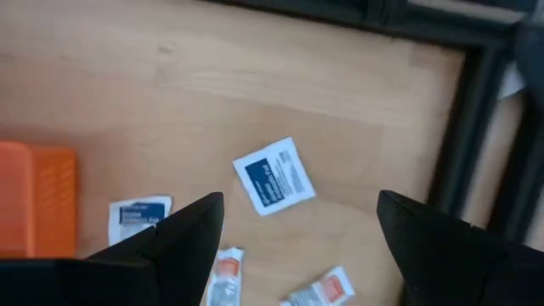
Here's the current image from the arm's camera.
the white packet @ (276,184) camera range: 21.8 cm
the white packet @ (276,184) lateral position vs fingertips: 0.9 cm left
